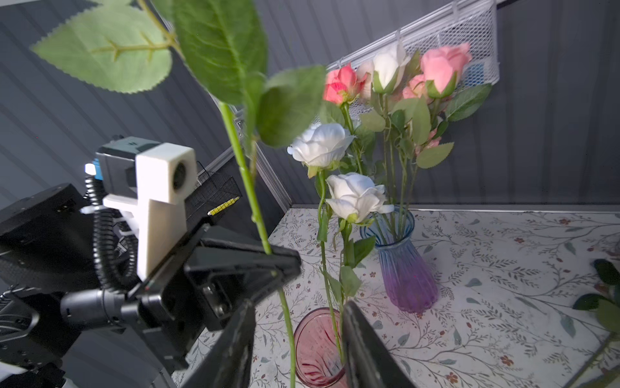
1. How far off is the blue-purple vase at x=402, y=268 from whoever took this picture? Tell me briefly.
The z-distance from the camera to the blue-purple vase at x=402, y=268 is 42.1cm.
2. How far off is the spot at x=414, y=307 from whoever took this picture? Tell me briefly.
The z-distance from the camera to the spot at x=414, y=307 is 45.6cm.
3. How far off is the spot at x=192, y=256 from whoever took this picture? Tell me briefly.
The z-distance from the camera to the spot at x=192, y=256 is 15.8cm.
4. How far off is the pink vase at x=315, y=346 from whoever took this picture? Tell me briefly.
The z-distance from the camera to the pink vase at x=315, y=346 is 34.8cm.
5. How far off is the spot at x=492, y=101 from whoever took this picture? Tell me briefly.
The z-distance from the camera to the spot at x=492, y=101 is 46.2cm.
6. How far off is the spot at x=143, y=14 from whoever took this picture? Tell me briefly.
The z-distance from the camera to the spot at x=143, y=14 is 11.3cm.
